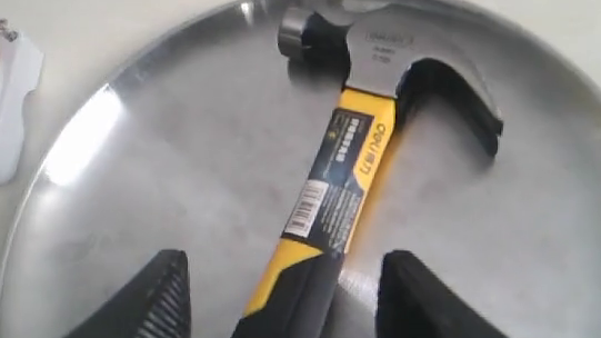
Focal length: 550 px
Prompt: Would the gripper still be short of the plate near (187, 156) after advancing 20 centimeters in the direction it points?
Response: no

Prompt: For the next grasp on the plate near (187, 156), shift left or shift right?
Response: Pretty sure it's left.

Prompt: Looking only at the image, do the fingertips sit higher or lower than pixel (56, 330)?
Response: The fingertips are higher in the image.

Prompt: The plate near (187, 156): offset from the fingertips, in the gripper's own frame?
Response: Move the gripper 4.3 centimeters to the left, 2.6 centimeters down and 13.7 centimeters forward.

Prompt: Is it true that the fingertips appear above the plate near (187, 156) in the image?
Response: No.

